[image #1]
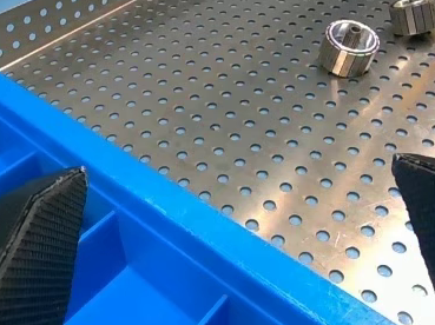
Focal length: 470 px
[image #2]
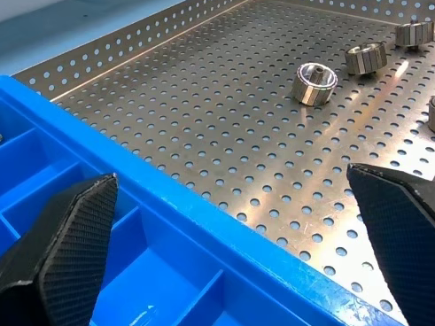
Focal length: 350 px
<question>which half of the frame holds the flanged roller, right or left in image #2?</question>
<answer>Right</answer>
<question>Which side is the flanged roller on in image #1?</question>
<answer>Right</answer>
